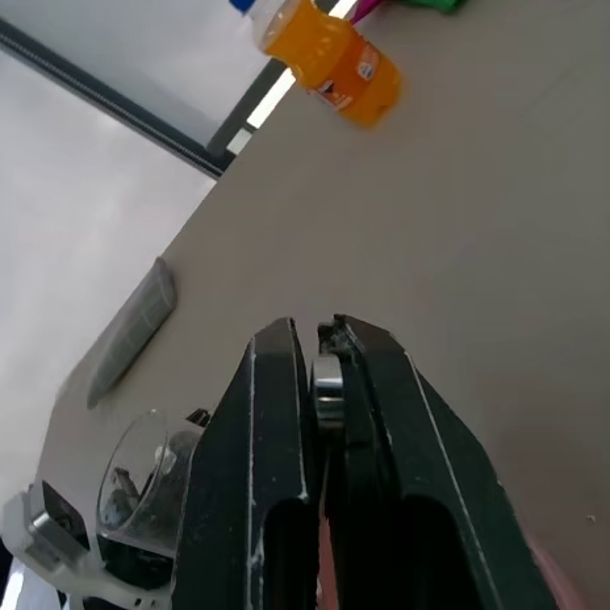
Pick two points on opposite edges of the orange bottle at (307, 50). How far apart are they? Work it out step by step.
Physical size ≈ 5.2 cm
Endpoints: (292, 69), (336, 19)
Size in pixels = √((336 - 292)² + (69 - 19)²) = 67 px
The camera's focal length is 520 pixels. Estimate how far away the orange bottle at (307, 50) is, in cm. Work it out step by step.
Depth = focal length · physical size / size in pixels = 520 · 5.2 / 67 = 40.4 cm
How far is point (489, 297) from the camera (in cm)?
28.3
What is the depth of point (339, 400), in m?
0.07
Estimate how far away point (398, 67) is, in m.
0.48
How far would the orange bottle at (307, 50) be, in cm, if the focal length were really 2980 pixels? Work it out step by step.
Depth = focal length · physical size / size in pixels = 2980 · 5.2 / 67 = 231.3 cm
